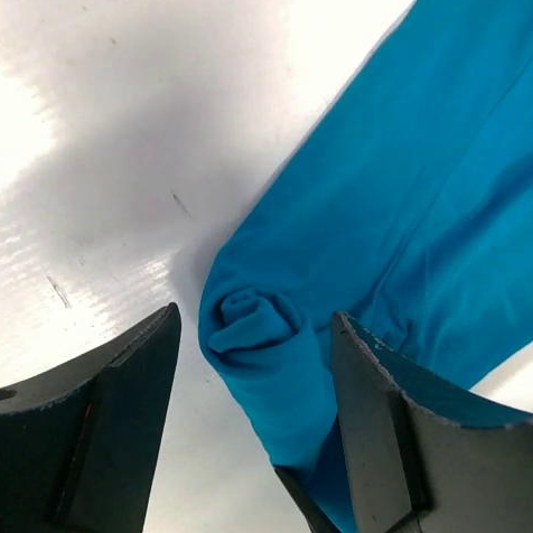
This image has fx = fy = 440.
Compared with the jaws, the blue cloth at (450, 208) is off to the right.
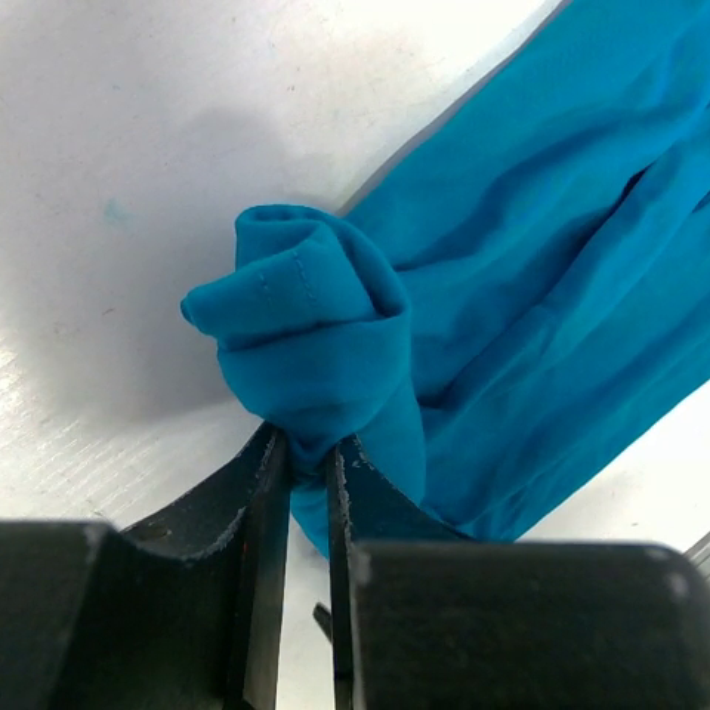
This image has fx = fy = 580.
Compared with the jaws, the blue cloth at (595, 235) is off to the right.
